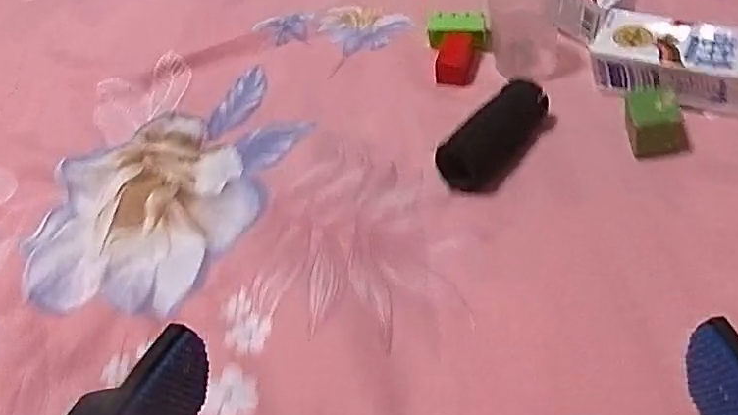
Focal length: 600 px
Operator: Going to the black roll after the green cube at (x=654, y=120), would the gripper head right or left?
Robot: Left
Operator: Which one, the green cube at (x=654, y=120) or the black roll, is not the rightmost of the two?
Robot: The black roll
